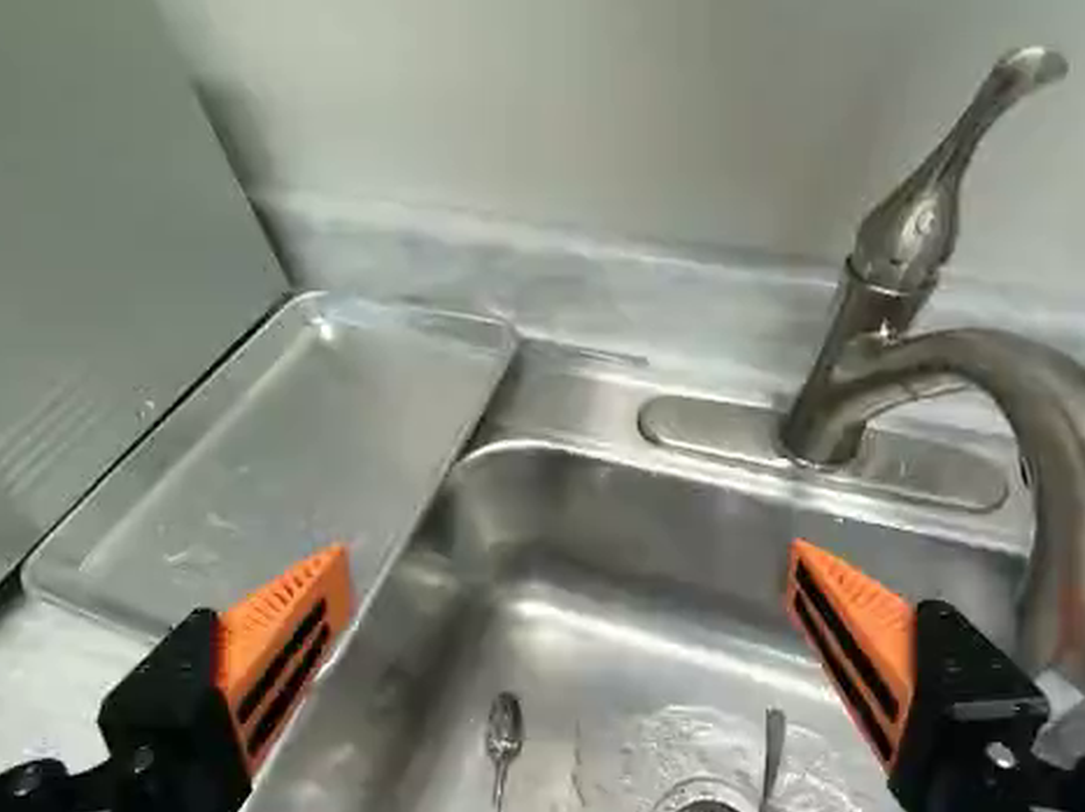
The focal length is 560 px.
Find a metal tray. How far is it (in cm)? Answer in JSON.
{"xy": [324, 431], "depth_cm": 45.4}
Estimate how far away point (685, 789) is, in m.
0.47
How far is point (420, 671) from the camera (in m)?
0.43
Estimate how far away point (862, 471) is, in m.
0.41
